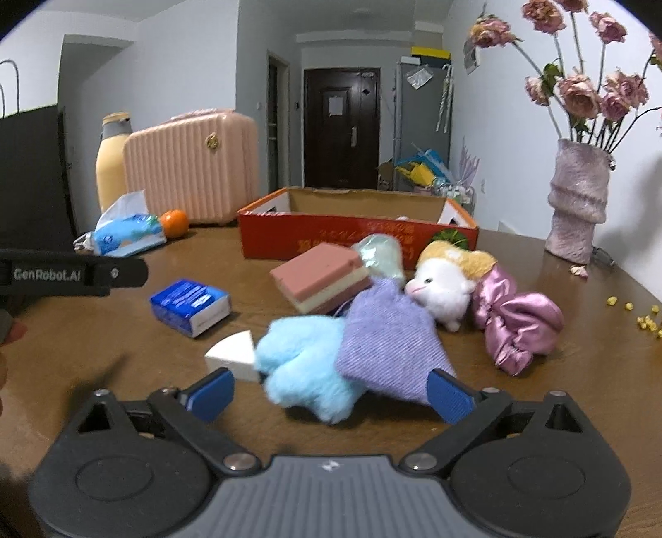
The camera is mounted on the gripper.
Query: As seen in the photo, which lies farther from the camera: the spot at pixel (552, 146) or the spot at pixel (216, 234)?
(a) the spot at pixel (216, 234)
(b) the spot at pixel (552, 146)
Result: b
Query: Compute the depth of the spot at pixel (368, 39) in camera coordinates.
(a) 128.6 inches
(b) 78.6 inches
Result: a
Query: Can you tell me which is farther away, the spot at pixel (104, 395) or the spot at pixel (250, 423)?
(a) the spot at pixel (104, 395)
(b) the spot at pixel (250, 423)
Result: b
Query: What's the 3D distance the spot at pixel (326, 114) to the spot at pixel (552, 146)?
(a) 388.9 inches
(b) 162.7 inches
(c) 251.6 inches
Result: b
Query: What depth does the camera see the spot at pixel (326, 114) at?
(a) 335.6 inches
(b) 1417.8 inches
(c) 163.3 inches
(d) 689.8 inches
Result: c
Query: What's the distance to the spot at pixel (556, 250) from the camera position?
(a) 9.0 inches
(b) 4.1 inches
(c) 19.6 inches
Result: c
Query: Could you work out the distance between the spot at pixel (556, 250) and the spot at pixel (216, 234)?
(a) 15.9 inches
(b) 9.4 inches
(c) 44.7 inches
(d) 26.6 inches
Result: d
